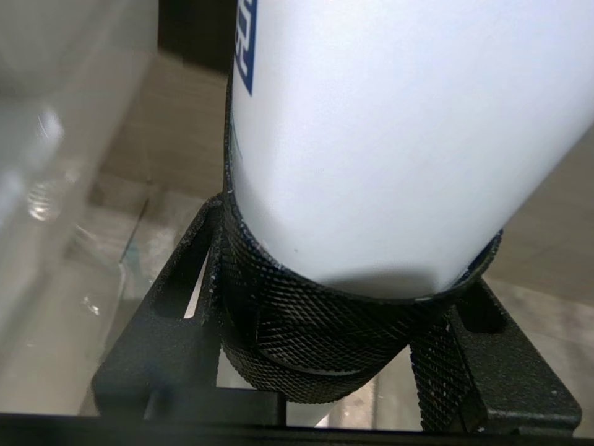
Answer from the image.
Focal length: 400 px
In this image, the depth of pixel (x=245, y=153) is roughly 6.5 cm.
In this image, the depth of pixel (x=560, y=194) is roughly 41.2 cm.
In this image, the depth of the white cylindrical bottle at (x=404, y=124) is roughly 4.8 cm.
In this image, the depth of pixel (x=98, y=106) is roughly 20.7 cm.
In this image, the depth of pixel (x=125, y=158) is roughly 60.1 cm.
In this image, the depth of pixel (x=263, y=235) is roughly 6.9 cm.
